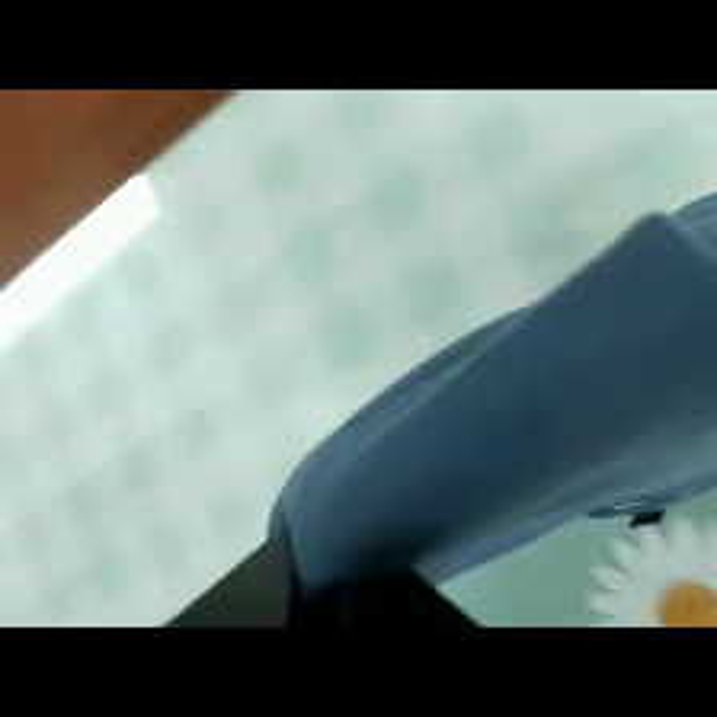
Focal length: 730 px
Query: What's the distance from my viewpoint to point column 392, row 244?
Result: 54.7cm
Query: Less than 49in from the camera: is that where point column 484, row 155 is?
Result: Yes
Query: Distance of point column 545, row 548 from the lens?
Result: 50.6cm
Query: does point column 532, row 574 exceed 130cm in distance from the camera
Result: No
